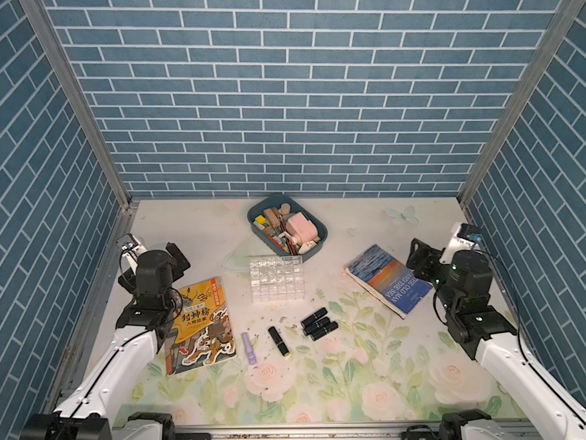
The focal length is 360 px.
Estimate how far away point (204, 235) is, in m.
1.124
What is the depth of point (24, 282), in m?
0.780
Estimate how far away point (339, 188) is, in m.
1.248
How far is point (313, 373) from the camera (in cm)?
86.3
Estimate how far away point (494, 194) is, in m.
1.112
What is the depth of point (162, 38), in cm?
86.2
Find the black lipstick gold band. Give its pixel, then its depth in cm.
(283, 348), 89.7 cm
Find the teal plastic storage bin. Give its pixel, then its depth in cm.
(282, 223), 111.7 cm
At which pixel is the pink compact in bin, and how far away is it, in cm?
(298, 225), 106.8 cm
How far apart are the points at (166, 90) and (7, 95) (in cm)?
35.6
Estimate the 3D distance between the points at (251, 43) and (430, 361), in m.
0.899
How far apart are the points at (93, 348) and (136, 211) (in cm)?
47.2
